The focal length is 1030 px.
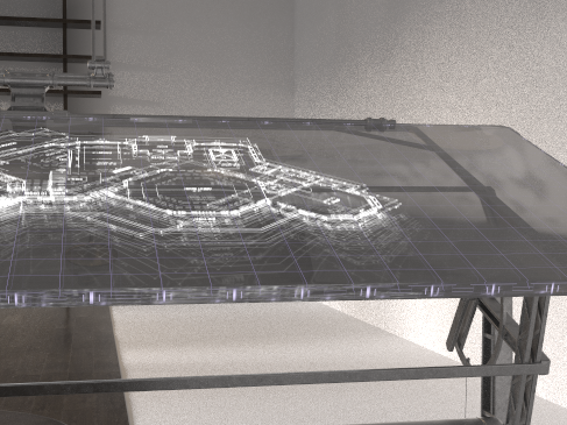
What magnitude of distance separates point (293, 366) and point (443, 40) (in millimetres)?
1726

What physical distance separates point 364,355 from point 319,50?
3.35 m

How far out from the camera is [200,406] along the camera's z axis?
3.76m

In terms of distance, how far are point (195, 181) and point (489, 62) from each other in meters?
2.85

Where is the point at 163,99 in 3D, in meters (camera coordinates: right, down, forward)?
(-0.98, -0.92, 8.57)

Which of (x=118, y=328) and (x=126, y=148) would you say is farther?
(x=118, y=328)

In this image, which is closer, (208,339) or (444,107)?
(444,107)

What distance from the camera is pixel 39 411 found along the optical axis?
145 inches

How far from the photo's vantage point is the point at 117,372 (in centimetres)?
453

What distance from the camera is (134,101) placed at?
852cm

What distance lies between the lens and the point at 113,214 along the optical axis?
1605 mm

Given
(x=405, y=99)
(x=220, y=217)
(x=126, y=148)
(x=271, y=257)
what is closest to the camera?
(x=271, y=257)

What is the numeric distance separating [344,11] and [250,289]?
19.1 ft

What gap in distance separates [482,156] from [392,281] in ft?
2.41

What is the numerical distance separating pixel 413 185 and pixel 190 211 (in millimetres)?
436

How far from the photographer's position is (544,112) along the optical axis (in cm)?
384

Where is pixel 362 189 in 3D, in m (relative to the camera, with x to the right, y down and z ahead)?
(0.14, -0.04, 1.81)

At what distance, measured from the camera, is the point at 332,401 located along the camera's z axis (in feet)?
12.6

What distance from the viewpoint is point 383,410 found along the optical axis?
3651 millimetres

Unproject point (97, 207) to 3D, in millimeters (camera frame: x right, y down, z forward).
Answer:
(-289, -7, 1632)

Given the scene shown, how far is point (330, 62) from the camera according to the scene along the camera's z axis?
24.3ft

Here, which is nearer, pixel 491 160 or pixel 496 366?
pixel 496 366

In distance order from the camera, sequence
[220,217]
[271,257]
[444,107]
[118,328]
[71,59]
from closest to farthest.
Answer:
[271,257] → [220,217] → [444,107] → [118,328] → [71,59]
